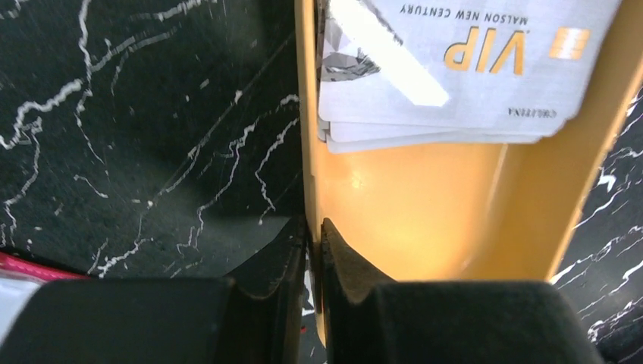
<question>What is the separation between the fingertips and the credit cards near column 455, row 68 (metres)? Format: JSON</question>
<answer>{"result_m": 0.086}</answer>
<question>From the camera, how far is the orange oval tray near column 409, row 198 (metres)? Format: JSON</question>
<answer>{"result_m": 0.155}</answer>
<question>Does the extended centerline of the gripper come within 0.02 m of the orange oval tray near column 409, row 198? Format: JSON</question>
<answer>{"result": false}</answer>
